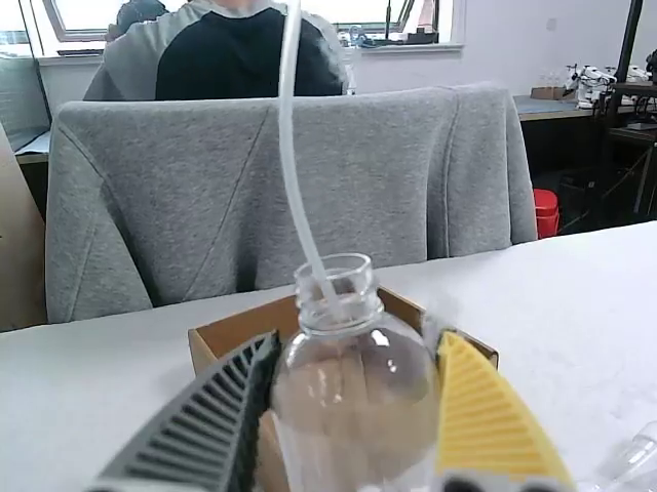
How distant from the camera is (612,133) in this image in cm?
180.9

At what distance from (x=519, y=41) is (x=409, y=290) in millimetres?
2334

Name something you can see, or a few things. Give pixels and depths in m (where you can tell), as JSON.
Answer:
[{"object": "box", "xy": [231, 330], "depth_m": 0.361}, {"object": "clear bottle", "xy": [354, 395]}]

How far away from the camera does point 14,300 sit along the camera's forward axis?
109.5 centimetres

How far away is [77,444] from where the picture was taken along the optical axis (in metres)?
0.314

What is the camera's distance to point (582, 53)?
7.977 feet

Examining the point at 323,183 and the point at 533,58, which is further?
the point at 533,58

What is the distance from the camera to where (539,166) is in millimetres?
2097

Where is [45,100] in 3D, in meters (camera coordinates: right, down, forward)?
(-1.051, -0.546, 1.722)

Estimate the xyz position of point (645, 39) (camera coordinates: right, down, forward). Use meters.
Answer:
(1.592, -1.052, 2.318)

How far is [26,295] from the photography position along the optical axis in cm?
113.6

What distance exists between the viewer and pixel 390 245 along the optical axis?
0.533 metres

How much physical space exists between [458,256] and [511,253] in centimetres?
5.8

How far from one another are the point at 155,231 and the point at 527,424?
0.447 meters

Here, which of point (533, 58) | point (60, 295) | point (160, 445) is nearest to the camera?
point (160, 445)

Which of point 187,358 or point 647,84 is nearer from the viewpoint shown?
point 187,358

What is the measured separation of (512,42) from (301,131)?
229.3 cm

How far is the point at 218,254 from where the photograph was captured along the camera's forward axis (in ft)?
1.639
